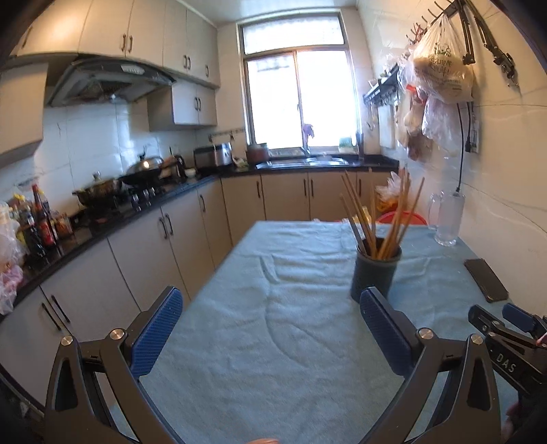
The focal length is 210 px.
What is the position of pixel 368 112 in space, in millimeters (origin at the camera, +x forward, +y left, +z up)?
(1590, -884, 1074)

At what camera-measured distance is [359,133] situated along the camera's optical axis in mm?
1706

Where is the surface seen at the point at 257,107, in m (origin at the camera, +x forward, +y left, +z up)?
(1.958, 0.161, 1.269)

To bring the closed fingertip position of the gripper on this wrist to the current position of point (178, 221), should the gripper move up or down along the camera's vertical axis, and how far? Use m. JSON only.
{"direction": "up", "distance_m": 0.072}

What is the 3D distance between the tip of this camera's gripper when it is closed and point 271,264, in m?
0.350

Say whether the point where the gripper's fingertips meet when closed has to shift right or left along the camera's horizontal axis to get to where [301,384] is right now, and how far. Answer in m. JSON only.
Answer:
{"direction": "right", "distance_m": 0.037}

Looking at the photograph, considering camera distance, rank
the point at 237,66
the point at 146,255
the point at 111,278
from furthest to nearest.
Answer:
the point at 237,66, the point at 146,255, the point at 111,278

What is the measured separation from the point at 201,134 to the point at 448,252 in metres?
2.356

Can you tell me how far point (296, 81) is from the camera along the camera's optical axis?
1736mm

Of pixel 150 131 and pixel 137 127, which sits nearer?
pixel 137 127

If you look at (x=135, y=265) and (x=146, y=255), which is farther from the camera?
(x=146, y=255)

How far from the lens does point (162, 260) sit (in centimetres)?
104.2

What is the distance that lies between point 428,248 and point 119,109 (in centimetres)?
192.3

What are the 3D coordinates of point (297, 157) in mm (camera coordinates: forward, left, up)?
(1909, -241, 671)

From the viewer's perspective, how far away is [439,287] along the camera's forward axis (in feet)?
1.053

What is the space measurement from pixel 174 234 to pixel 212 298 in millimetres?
898

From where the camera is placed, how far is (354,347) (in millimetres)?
252

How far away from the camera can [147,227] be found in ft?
3.059

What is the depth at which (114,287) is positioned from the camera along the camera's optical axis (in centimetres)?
70.4

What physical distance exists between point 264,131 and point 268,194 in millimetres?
857

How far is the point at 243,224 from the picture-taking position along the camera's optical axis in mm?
1807

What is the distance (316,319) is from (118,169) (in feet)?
5.138

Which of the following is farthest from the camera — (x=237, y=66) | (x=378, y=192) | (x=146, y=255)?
(x=237, y=66)

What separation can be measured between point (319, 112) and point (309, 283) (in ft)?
6.366

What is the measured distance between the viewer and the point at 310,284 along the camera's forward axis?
0.400 metres

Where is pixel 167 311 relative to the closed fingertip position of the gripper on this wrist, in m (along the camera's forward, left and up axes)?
(-0.043, 0.051, -0.006)

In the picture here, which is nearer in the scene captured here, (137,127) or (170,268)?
(170,268)
